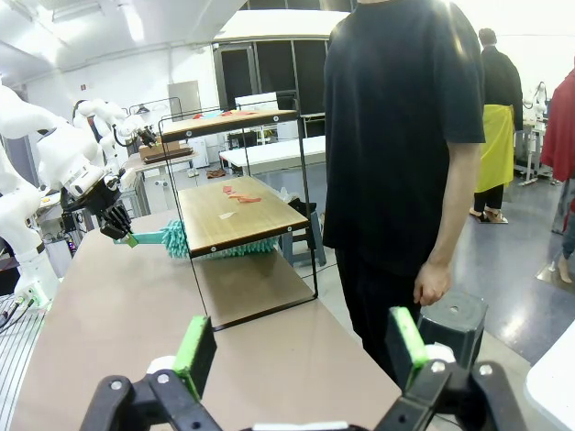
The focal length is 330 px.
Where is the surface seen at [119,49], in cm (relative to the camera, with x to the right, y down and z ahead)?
(-303.9, -303.4, 493.1)

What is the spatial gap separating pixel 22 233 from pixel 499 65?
117.43 inches

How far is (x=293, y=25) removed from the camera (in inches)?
239.41

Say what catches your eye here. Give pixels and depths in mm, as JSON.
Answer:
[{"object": "duster", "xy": [174, 238], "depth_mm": 761}]

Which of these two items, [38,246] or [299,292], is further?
[38,246]

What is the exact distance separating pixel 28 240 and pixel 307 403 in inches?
39.03

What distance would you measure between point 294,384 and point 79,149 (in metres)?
0.672

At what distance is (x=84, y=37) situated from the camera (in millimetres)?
3636

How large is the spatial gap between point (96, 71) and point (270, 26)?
351.8 centimetres

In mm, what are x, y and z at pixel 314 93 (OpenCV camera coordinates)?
(625, -2889, 7400)

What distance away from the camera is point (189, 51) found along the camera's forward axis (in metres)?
5.788

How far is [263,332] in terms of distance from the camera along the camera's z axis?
532mm

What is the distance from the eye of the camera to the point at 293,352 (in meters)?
0.480

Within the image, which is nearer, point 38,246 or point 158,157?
point 38,246

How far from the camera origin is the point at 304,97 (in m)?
7.341

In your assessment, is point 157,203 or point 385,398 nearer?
point 385,398

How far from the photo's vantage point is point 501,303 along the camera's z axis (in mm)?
1539

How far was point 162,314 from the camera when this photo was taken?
60.0 cm
